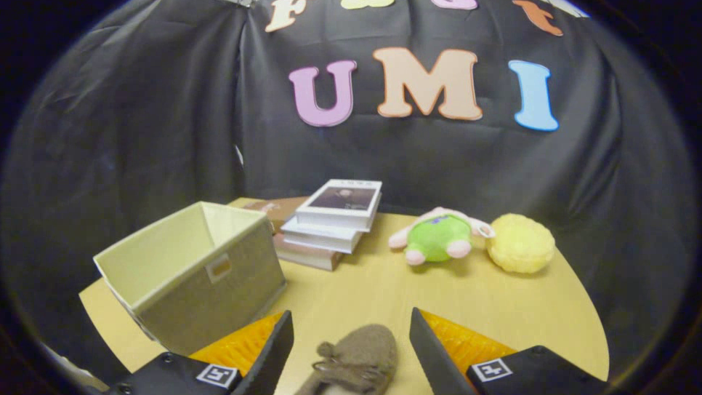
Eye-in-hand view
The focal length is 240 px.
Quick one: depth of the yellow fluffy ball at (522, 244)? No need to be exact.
That's 0.39 metres.
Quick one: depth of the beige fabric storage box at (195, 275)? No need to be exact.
That's 0.22 metres.
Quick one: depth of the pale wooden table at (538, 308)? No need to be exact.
That's 0.29 metres.
